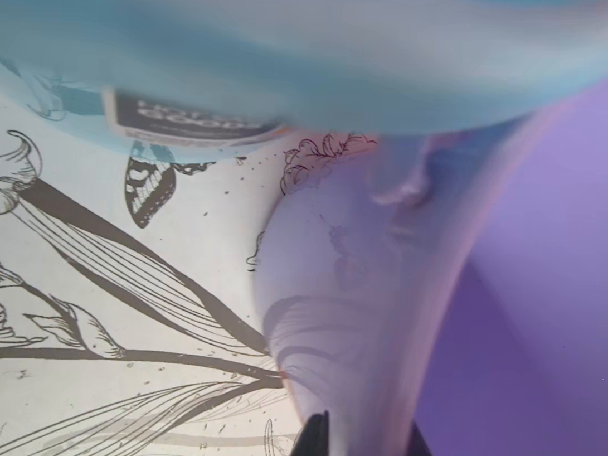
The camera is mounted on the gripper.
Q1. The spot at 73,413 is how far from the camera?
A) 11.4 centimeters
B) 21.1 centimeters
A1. B)

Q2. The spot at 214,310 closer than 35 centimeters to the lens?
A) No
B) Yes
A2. B)

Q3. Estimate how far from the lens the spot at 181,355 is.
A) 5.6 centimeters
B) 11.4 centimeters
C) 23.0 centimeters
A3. C)

